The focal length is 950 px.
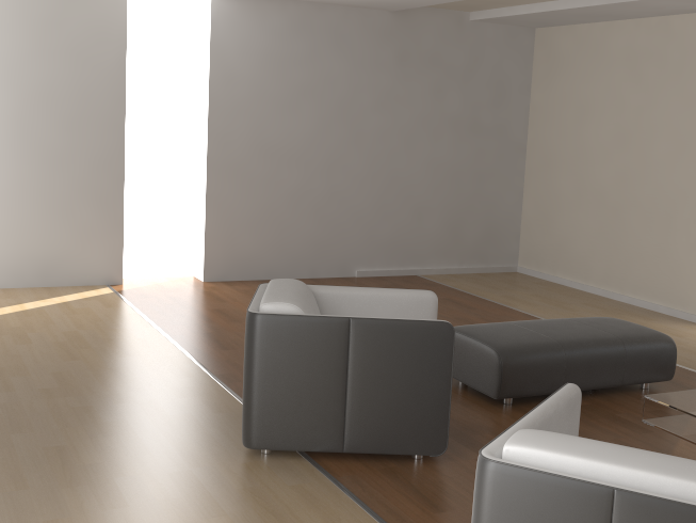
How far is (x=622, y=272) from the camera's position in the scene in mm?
8446

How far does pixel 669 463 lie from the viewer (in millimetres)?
2325

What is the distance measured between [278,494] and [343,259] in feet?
17.3

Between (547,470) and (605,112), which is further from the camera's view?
(605,112)

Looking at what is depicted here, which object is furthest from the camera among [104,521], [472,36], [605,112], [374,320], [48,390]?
[472,36]

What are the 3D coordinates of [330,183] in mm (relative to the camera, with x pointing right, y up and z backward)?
(-157, 731, -8820)

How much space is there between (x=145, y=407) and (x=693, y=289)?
15.8 feet

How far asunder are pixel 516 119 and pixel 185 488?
6.65m

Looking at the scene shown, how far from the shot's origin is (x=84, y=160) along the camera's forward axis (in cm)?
784

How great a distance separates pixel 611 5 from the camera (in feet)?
24.5

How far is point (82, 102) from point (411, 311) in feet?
13.6

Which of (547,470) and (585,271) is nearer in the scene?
(547,470)

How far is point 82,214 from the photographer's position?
25.9 ft

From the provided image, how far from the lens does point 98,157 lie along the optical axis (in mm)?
7887

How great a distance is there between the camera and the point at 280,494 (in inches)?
151

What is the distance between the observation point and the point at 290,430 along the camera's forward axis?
13.7 ft

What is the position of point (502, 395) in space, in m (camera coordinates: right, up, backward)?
(0.83, -0.72, -5.05)

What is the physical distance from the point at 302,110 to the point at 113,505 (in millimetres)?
5451

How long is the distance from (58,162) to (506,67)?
14.6 ft

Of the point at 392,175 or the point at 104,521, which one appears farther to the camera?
the point at 392,175

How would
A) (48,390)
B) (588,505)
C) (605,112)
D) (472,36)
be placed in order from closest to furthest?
(588,505), (48,390), (605,112), (472,36)

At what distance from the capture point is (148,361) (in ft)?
18.8

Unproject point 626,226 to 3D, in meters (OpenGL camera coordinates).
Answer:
(2.50, 0.31, -8.40)
